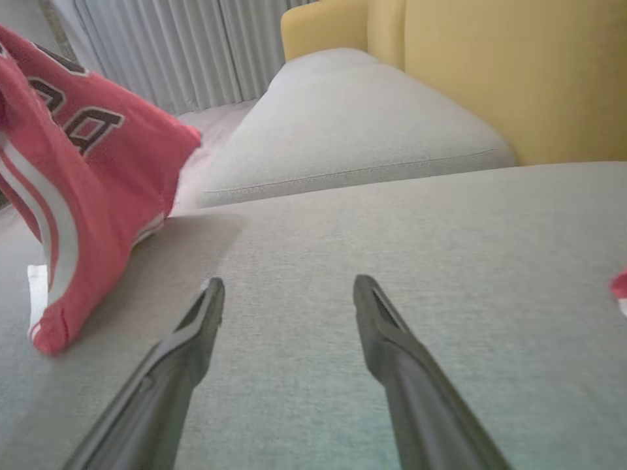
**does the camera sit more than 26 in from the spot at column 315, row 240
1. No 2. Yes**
1. No

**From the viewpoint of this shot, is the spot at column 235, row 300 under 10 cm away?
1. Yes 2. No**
2. No

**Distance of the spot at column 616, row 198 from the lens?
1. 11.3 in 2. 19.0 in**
1. 11.3 in

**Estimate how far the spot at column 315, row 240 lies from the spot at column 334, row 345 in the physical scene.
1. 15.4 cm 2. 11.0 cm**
2. 11.0 cm

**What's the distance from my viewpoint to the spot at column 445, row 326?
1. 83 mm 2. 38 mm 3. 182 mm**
3. 182 mm

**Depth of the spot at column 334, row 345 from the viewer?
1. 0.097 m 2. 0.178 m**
2. 0.178 m

